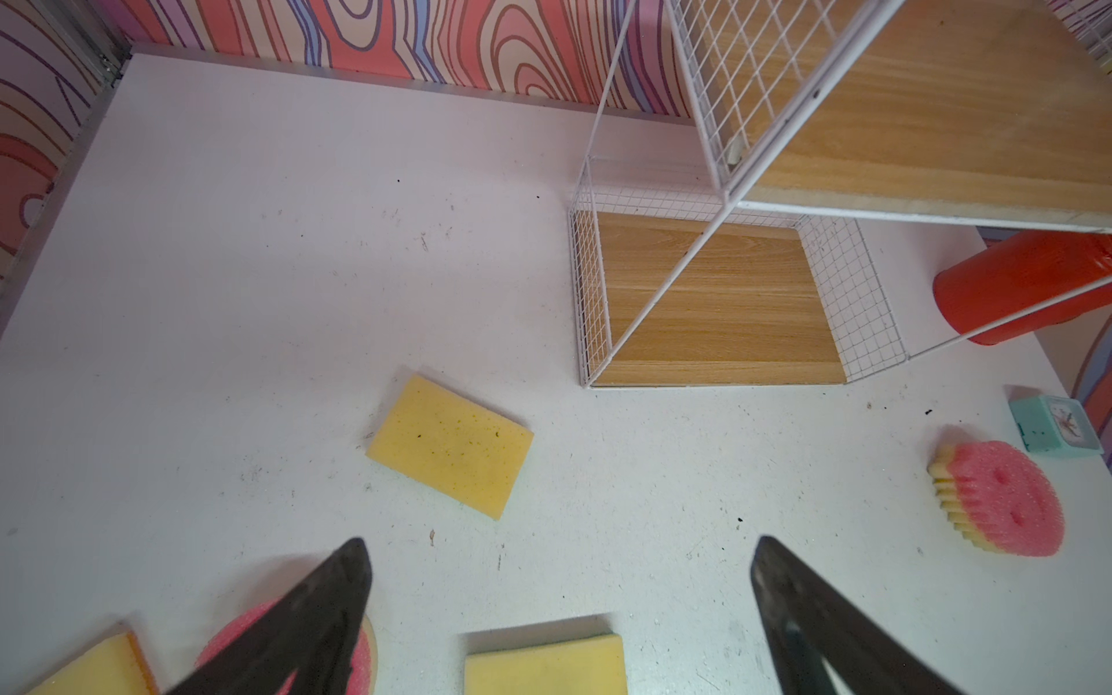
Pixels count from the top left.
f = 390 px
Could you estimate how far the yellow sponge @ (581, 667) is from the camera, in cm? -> 27.4
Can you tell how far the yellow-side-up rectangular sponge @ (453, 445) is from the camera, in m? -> 0.312
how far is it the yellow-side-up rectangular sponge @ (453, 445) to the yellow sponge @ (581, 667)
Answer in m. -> 0.174
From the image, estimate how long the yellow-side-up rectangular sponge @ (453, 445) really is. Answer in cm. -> 11.3
